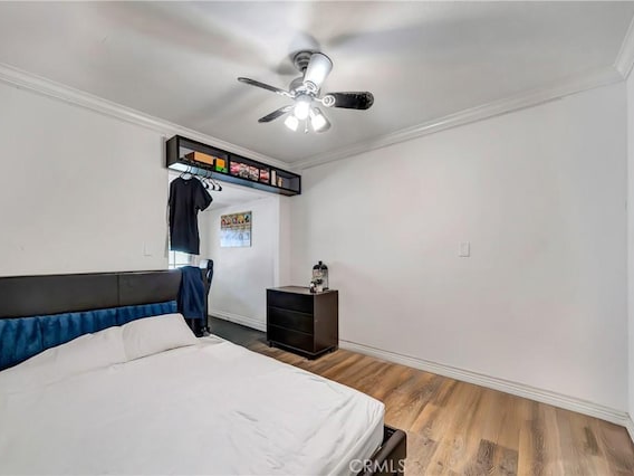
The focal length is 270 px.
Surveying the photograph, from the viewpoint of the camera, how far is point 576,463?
1.59 meters

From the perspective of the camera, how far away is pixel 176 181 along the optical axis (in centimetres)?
284

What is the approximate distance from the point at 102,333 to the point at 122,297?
443 mm

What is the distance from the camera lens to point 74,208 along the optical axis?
7.01ft

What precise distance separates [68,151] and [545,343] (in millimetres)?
4073

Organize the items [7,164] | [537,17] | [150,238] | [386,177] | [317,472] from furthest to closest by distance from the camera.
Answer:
[386,177]
[150,238]
[7,164]
[537,17]
[317,472]

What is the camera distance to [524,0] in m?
1.42

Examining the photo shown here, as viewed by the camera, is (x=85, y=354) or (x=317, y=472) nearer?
(x=317, y=472)

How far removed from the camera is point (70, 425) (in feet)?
3.76

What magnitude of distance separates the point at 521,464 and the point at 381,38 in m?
2.60

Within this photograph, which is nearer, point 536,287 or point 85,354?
point 85,354

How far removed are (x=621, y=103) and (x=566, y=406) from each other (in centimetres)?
223

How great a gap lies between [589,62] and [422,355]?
268 cm

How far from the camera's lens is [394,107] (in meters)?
2.48

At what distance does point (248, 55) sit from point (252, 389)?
202 cm

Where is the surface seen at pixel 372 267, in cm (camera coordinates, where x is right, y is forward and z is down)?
(64, 319, 34)

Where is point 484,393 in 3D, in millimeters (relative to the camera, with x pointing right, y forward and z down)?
(1419, 2342, 1317)

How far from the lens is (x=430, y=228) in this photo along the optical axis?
2.79m

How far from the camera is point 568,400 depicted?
210cm

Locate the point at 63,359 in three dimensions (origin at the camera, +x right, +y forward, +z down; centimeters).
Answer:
(-157, 166, 75)

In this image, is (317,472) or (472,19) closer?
(317,472)

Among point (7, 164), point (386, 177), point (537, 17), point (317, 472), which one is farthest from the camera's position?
point (386, 177)

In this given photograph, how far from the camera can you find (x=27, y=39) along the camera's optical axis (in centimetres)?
162
